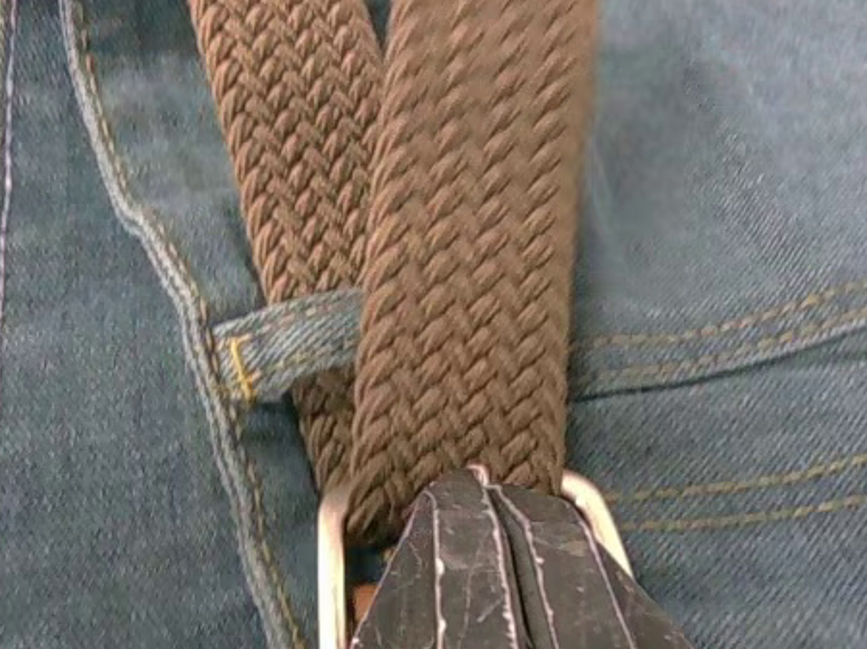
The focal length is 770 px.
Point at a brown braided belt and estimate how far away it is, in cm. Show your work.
Location: (430, 199)
Opposite edges: (390, 27), (390, 536)
Apparent size = 536 - 27 = 509 px
True size ~ 7.0 cm
Depth = focal length * true size / apparent size = 770 * 7.0 / 509 = 10.6 cm
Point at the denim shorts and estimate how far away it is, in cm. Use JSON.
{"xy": [812, 363], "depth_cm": 12.0}
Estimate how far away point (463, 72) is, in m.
0.103
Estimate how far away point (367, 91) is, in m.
0.117
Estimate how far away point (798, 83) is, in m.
0.149
